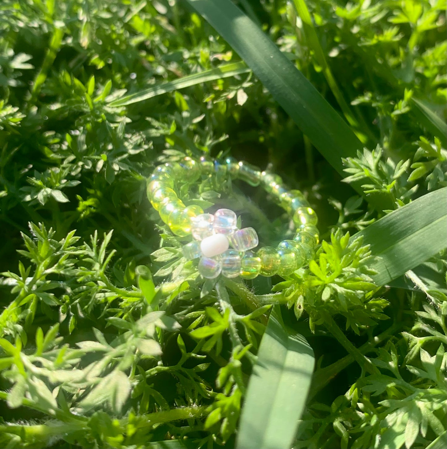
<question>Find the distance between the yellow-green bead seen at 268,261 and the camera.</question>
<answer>64 millimetres, roughly.</answer>
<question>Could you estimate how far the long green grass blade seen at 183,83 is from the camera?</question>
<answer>The camera is 78 millimetres from the long green grass blade seen at 183,83.</answer>
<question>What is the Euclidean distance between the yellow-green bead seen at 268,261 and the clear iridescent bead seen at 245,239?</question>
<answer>I get 3 millimetres.</answer>
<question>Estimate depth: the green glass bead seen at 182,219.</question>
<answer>Roughly 65 millimetres.</answer>
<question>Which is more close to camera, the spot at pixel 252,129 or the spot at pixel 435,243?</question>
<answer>The spot at pixel 435,243, I think.</answer>
